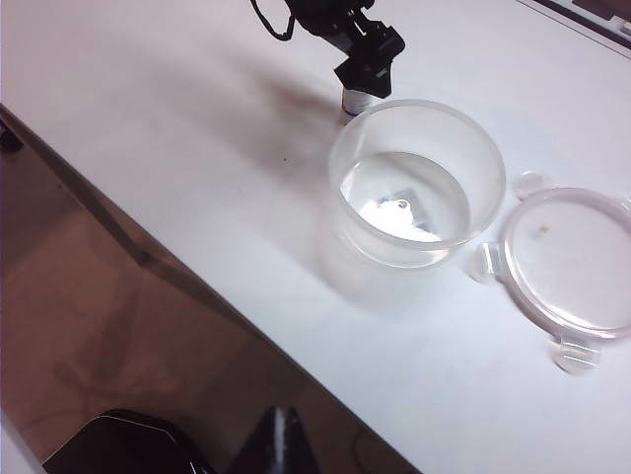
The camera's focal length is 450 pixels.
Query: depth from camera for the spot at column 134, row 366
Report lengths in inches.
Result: 44.6 in
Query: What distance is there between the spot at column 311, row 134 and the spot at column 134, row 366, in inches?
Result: 35.2 in
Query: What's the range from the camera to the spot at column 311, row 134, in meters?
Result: 0.503 m
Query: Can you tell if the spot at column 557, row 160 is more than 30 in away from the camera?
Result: No
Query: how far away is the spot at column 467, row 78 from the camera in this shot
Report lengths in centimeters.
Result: 54.1 cm
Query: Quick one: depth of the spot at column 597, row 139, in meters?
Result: 0.504 m
